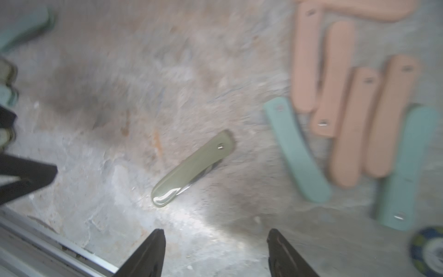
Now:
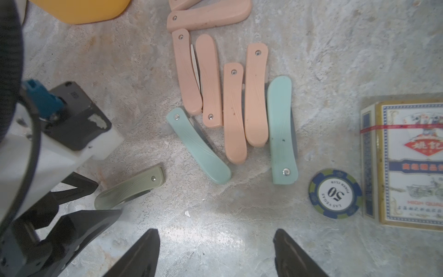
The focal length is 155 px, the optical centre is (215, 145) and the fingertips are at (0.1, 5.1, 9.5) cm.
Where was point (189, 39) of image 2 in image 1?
[319, 19]
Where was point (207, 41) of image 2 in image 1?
[347, 32]
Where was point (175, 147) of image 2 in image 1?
[261, 141]
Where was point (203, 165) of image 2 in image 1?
[300, 175]
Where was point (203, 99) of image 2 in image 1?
[321, 99]
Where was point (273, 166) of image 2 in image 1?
[384, 204]
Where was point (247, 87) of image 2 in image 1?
[381, 104]
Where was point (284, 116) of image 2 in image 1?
[418, 156]
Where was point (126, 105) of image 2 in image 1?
[210, 69]
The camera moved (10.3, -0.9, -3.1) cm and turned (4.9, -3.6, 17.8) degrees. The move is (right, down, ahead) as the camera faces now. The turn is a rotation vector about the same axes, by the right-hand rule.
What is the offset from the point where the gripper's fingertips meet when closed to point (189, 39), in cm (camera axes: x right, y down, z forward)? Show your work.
Match in image 1: (319, 19)
Lens distortion: small
Without the rotation = (319, 19) rotated by (-4.9, 3.6, -17.8) degrees = (285, 10)
Disparity in x = 285 - 189 = 96 px
Pixels from centre = 285 - 215 = 70 px
Depth = (focal length * move right - pixels from centre * move ahead) / disparity = (155 * 10.3 - 70 * (-3.1)) / 96 = (1596.5 - (-217)) / 96 = 1813.5 / 96 = 18.9 cm
Right of the camera ~ -3.2 cm
Down from the camera ~ -12.0 cm
From the fingertips = (right, down, depth) - fingertips = (-3.2, -12.0, 18.9) - (0.1, 5.1, 9.5) = (-3.3, -17.1, 9.4) cm
Would closing now pinch that exact spot? no
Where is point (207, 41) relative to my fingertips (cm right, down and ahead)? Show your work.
Match in image 1: (347, 32)
Lens distortion: small
Without the rotation = (347, 32) rotated by (-4.9, 3.6, -17.8) degrees = (316, 12)
Disparity in x = 316 - 207 = 109 px
Pixels from centre = 316 - 215 = 101 px
Depth = (focal length * move right - pixels from centre * move ahead) / disparity = (155 * 10.3 - 101 * (-3.1)) / 109 = (1596.5 - (-313.1)) / 109 = 1909.6 / 109 = 17.5 cm
Right of the camera ~ -0.9 cm
Down from the camera ~ -10.9 cm
From the fingertips = (right, down, depth) - fingertips = (-0.9, -10.9, 17.5) - (0.1, 5.1, 9.5) = (-1.0, -16.0, 8.0) cm
Would closing now pinch that exact spot? no
